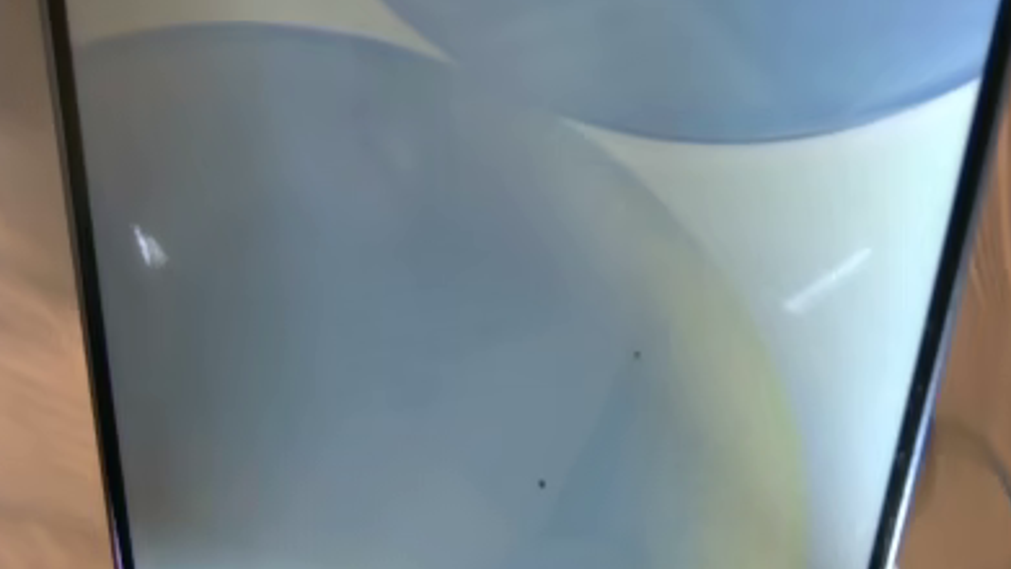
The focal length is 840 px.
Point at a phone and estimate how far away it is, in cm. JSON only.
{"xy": [521, 192], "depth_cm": 6.7}
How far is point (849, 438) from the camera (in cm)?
7.4
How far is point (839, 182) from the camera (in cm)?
6.6
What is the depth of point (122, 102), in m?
0.066
